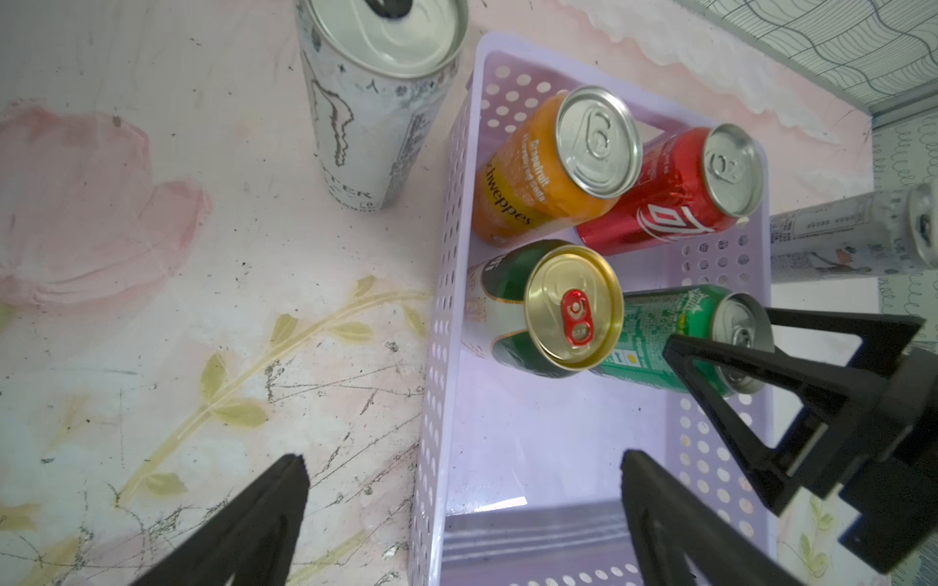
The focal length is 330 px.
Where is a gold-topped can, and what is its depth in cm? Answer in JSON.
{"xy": [542, 322], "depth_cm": 14.8}
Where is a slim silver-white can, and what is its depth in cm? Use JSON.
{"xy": [379, 64], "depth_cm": 10.2}
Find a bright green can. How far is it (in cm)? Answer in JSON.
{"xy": [708, 312], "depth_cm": 18.7}
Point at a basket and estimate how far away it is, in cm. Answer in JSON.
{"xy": [513, 446], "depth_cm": 25.9}
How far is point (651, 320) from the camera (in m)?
0.210
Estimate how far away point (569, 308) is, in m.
0.152
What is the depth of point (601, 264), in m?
0.159
